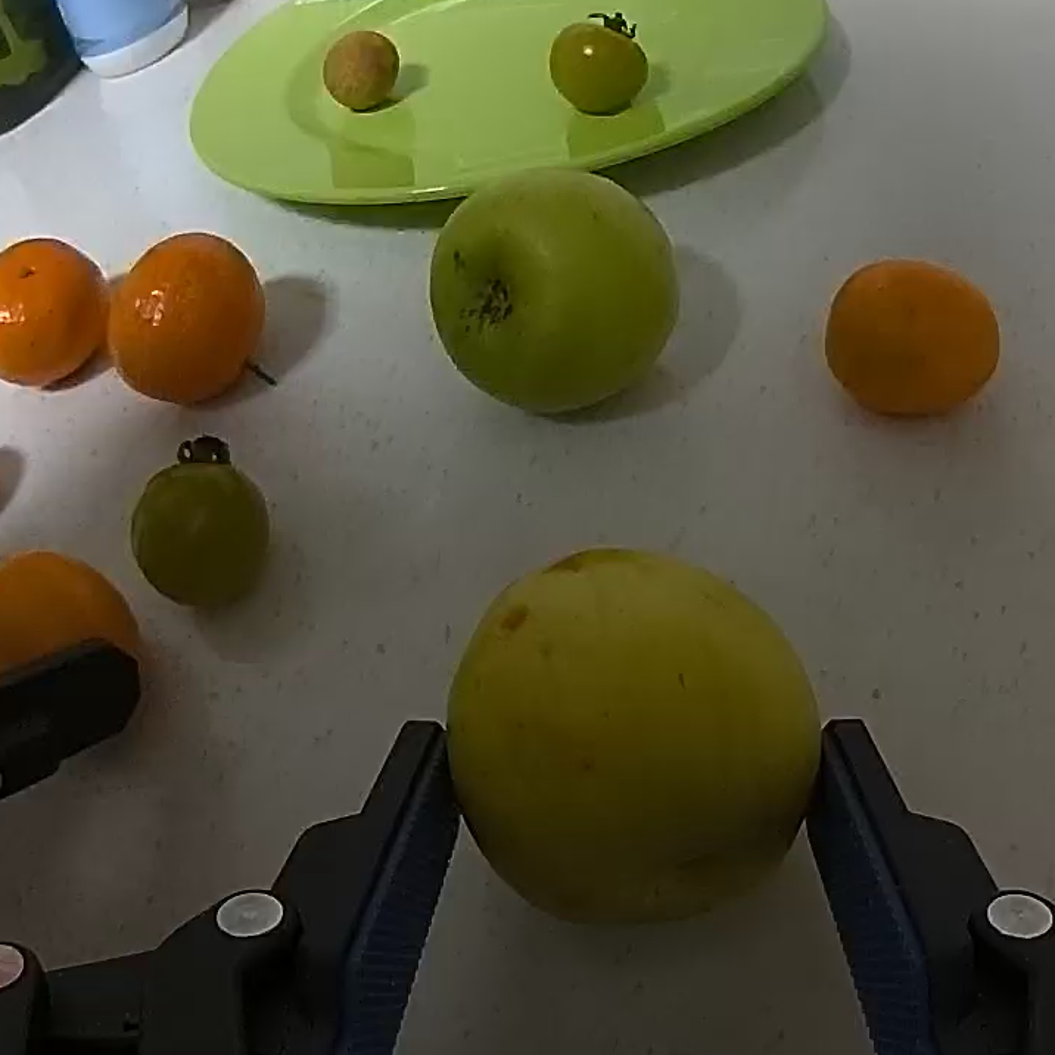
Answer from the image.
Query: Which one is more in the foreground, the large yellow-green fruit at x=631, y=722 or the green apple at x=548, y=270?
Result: large yellow-green fruit
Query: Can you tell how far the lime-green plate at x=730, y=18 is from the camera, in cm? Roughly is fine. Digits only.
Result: 28
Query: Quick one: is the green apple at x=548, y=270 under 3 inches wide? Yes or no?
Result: yes
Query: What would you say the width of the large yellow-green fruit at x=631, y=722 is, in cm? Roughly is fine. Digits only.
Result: 5
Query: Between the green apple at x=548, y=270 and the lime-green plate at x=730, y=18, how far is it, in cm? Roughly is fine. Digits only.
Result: 18
